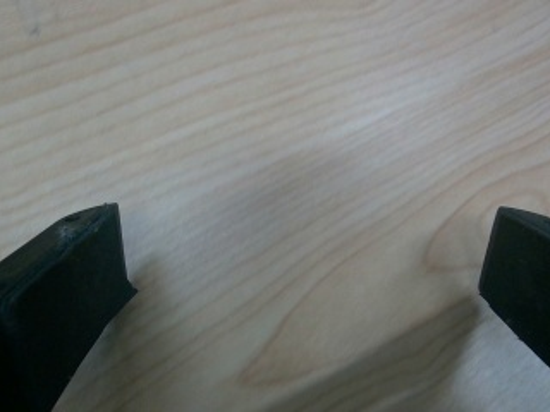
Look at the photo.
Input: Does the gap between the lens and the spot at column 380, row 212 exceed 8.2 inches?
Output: No.
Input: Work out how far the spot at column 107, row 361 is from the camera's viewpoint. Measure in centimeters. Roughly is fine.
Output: 9 centimeters.
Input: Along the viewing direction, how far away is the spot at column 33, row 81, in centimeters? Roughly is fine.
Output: 12 centimeters.
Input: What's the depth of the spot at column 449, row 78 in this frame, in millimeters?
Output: 131 millimeters.
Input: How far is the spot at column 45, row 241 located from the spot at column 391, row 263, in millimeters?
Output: 83 millimeters.
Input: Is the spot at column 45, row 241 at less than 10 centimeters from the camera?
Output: Yes.
